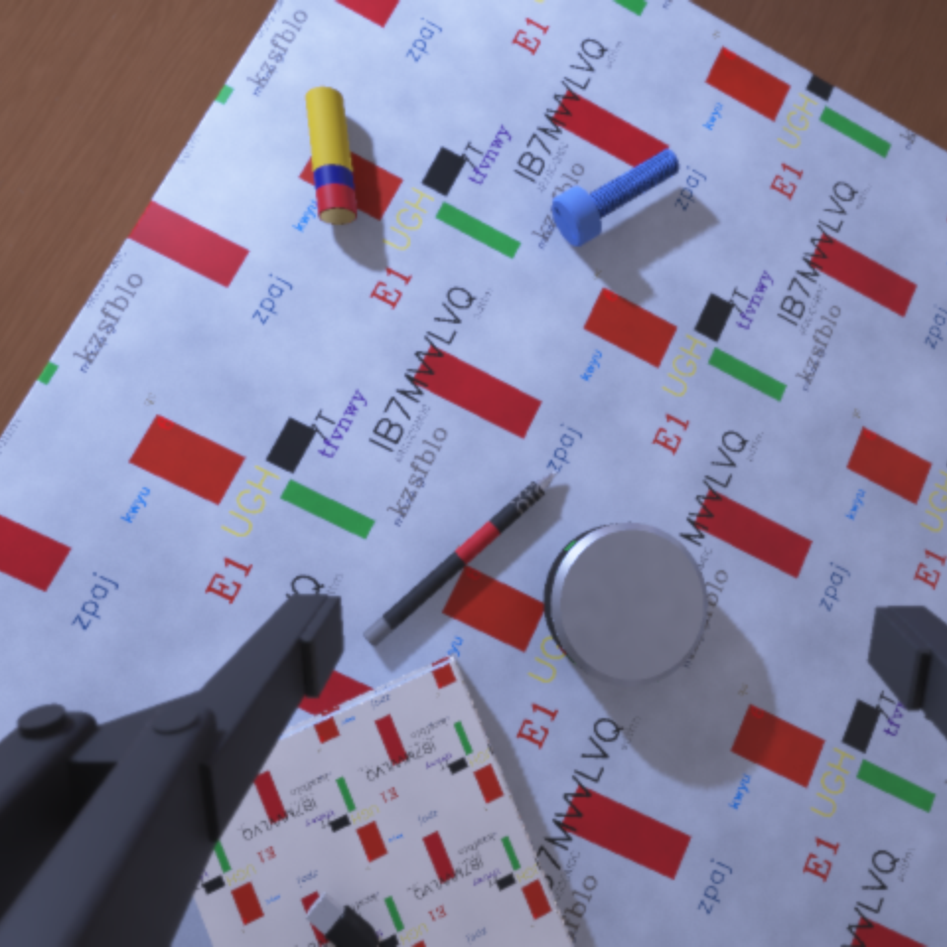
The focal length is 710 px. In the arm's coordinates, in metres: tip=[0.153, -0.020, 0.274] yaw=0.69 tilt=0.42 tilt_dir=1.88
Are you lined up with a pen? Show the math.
Pen: at (456, 561)
Where the gripper would land: (483, 574)
Gap right in the picture ≈ -0.016 m
Gap up in the picture ≈ 0.008 m
Picture right, in the arm's axes = (cos(yaw), sin(yaw)) = (cos(0.69), sin(0.69)) = (0.771, 0.637)
Picture up, in the arm's axes = (-sin(yaw), cos(yaw)) = (-0.637, 0.771)
Move = gap right · picture right + gap up · picture up = -0.016 · (0.771, 0.637) + 0.008 · (-0.637, 0.771) = (-0.017, -0.004) m
New position = tip + move = (0.153, -0.020) + (-0.017, -0.004) = (0.136, -0.024) m
Distance to move = √((-0.017)² + (-0.004)²) = 0.017 m
Lined up (within 0.02 m)? 0.017 < 0.02, so yes
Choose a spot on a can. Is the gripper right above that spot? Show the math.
Can: at (626, 602)
Where the gripper would land: (483, 574)
Gap right in the picture ≈ 0.072 m
Gap up in the picture ≈ -0.012 m
Picture right, in the arm's axes = (cos(yaw), sin(yaw)) = (cos(0.69), sin(0.69)) = (0.771, 0.637)
Picture up, in the arm's axes = (-sin(yaw), cos(yaw)) = (-0.637, 0.771)
Move = gap right · picture right + gap up · picture up = 0.072 · (0.771, 0.637) + (-0.012) · (-0.637, 0.771) = (0.063, 0.037) m
New position = tip + move = (0.153, -0.020) + (0.063, 0.037) = (0.216, 0.017) m
Distance to move = √(0.063² + 0.037²) = 0.073 m
Lined up (within 0.02 m)? 0.073 ≥ 0.02, so no
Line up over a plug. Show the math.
Plug: at (342, 924)
Where the gripper would land: (483, 574)
Gap right in the picture ≈ -0.064 m
Gap up in the picture ≈ -0.160 m
Picture right, in the arm's axes = (cos(yaw), sin(yaw)) = (cos(0.69), sin(0.69)) = (0.771, 0.637)
Picture up, in the arm's axes = (-sin(yaw), cos(yaw)) = (-0.637, 0.771)
Move = gap right · picture right + gap up · picture up = -0.064 · (0.771, 0.637) + (-0.160) · (-0.637, 0.771) = (0.053, -0.164) m
New position = tip + move = (0.153, -0.020) + (0.053, -0.164) = (0.206, -0.184) m
Distance to move = √(0.053² + (-0.164)²) = 0.172 m
Lined up before moving (within 0.02 m)? 0.172 ≥ 0.02, so no
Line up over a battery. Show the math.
Battery: at (330, 156)
Where the gripper would land: (483, 574)
Gap right in the picture ≈ -0.091 m
Gap up in the picture ≈ 0.224 m
Picture right, in the arm's axes = (cos(yaw), sin(yaw)) = (cos(0.69), sin(0.69)) = (0.771, 0.637)
Picture up, in the arm's axes = (-sin(yaw), cos(yaw)) = (-0.637, 0.771)
Move = gap right · picture right + gap up · picture up = -0.091 · (0.771, 0.637) + 0.224 · (-0.637, 0.771) = (-0.213, 0.115) m
New position = tip + move = (0.153, -0.020) + (-0.213, 0.115) = (-0.060, 0.095) m
Distance to move = √((-0.213)² + 0.115²) = 0.242 m
Lined up before moving (within 0.02 m)? 0.242 ≥ 0.02, so no
